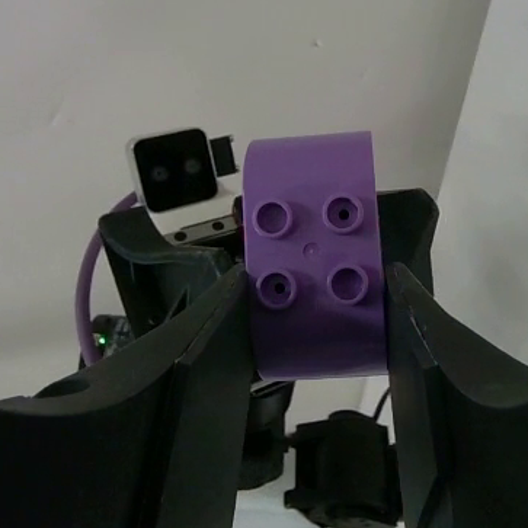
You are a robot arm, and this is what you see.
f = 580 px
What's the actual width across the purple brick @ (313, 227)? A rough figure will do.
~3 centimetres
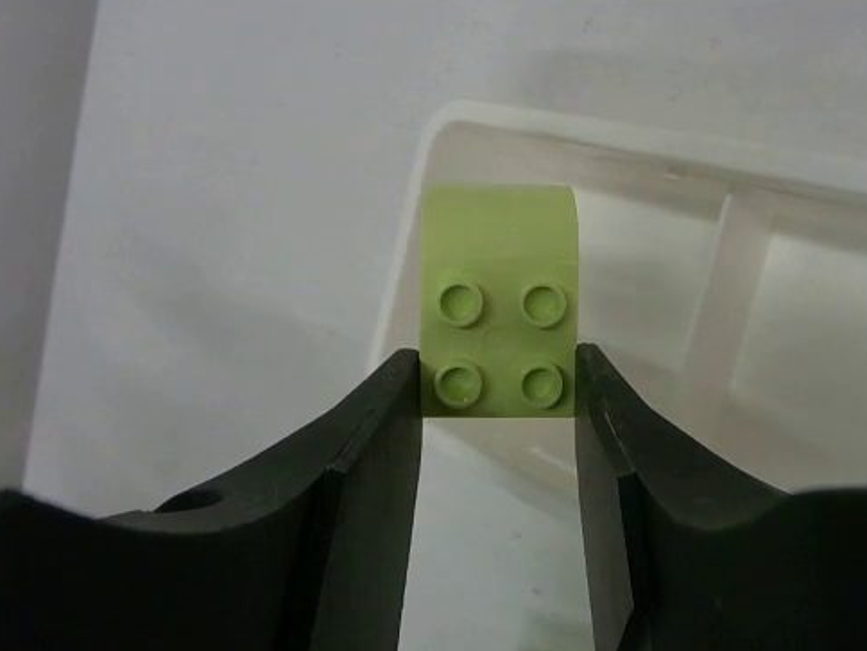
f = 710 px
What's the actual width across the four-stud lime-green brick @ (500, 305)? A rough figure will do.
~3 centimetres
